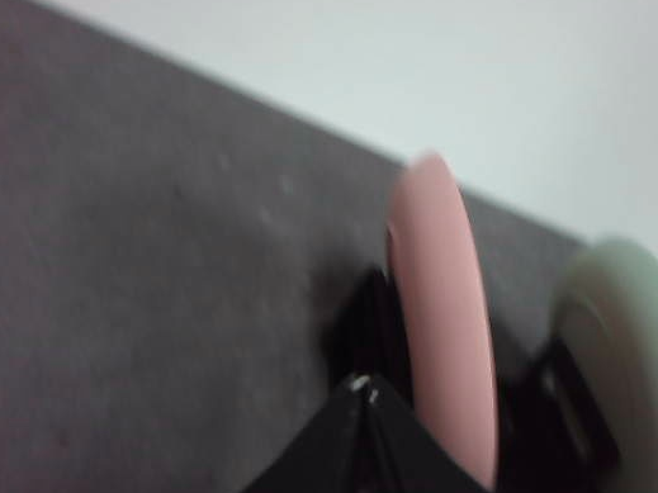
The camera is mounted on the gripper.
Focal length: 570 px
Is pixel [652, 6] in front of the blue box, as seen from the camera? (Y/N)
not in this picture

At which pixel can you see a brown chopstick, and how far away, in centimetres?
no brown chopstick in view

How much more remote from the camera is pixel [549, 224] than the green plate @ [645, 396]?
about 54.9 centimetres

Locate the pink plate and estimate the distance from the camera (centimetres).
[445, 333], 24.8 centimetres

